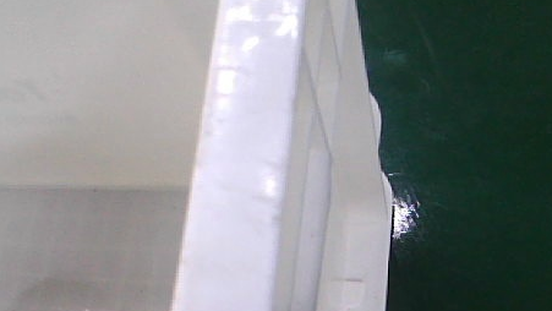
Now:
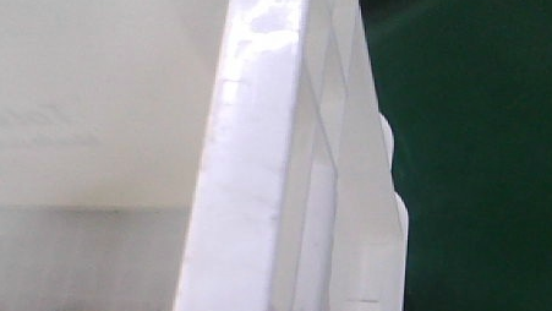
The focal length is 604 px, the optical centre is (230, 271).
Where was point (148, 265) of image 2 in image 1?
[134, 247]
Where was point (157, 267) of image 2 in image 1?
[143, 250]
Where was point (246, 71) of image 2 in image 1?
moved
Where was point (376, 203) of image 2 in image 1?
[364, 179]
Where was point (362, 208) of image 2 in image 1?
[350, 185]
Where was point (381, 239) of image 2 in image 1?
[369, 217]
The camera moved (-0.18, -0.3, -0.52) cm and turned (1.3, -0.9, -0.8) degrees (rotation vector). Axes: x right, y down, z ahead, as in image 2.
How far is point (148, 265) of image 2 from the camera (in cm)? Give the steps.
In image 1: (134, 247)
Lens distortion: small
Without the rotation = (134, 247) rotated by (-1.3, 0.9, 0.8) degrees = (144, 259)
Parallax in y = 259 - 265 = -6 px, too small to triangulate
Depth by eye: about 37.5 cm
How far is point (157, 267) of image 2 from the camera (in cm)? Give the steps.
In image 1: (143, 250)
Lens distortion: small
Without the rotation = (143, 250) rotated by (-1.3, 0.9, 0.8) degrees = (153, 263)
Parallax in x = 153 - 157 = -4 px, too small to triangulate
Depth by eye: about 37.2 cm
